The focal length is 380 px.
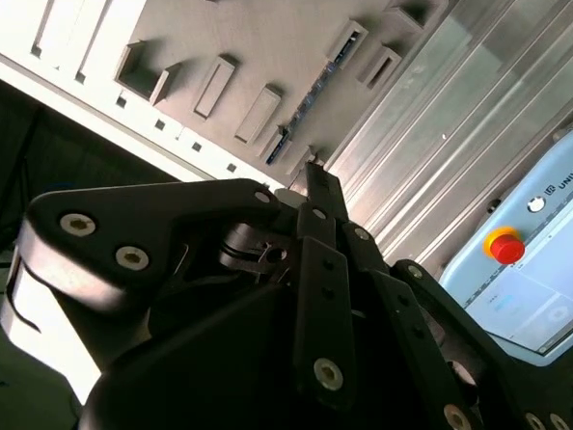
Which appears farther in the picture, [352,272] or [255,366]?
[352,272]

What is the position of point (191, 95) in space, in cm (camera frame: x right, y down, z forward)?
(-8.7, -10.9, 34.9)

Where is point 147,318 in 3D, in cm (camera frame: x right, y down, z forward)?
(-2.9, 2.1, 7.8)

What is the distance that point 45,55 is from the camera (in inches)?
13.30

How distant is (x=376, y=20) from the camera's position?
0.322 m

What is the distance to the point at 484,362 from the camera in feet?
0.328

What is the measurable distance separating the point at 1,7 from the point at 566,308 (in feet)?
2.125

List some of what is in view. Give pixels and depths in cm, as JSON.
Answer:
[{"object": "fixture plate", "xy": [271, 44], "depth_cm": 32.9}]

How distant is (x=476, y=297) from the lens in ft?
1.392

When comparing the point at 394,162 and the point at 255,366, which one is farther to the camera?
the point at 394,162

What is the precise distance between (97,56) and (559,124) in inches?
17.38

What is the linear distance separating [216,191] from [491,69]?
1.118 ft

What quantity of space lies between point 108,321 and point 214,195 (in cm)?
4.5

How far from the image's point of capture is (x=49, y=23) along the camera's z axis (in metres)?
0.325

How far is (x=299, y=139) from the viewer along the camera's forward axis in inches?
14.56

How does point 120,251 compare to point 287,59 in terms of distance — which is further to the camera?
point 287,59

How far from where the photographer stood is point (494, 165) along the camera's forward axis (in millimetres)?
391

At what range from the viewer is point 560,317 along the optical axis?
450 millimetres
